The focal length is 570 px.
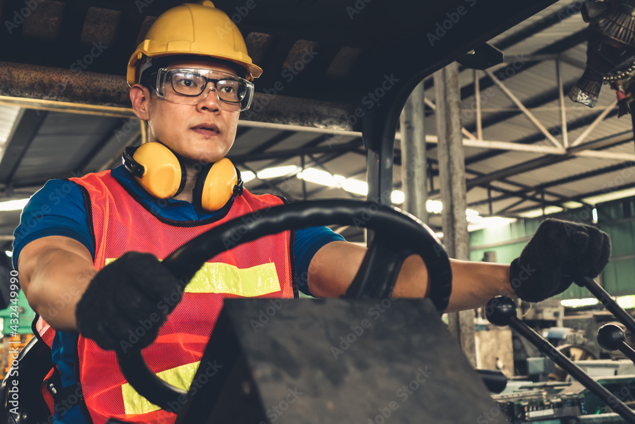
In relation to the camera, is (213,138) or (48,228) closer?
(48,228)

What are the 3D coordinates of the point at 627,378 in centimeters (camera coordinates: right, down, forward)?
(200, 108, 371)

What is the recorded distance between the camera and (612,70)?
2.15 metres

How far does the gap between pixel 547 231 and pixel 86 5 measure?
116 cm

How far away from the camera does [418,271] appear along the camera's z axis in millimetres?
1392

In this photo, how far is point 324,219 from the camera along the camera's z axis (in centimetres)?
79

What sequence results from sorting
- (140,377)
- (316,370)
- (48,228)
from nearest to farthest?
(316,370) → (140,377) → (48,228)

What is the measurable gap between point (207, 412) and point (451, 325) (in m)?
4.63

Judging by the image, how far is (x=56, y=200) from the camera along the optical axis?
1.23m

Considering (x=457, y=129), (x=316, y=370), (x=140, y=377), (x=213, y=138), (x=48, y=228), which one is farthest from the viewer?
(x=457, y=129)

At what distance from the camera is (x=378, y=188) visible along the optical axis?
5.47ft

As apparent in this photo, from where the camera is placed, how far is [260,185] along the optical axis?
551 inches

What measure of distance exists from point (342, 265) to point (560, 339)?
5501 mm

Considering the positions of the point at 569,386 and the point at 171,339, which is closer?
the point at 171,339

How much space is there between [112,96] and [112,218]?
407 millimetres

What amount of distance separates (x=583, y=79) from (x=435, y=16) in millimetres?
1331

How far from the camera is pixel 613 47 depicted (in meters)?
2.10

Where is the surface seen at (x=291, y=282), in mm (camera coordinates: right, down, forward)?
(-70, 187, 1528)

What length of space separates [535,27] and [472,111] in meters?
2.20

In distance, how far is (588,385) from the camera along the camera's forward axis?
4.43 ft

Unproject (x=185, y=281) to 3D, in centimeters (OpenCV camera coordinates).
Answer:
(-17, 9, 74)

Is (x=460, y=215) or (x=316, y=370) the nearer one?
(x=316, y=370)

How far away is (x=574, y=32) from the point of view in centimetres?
830
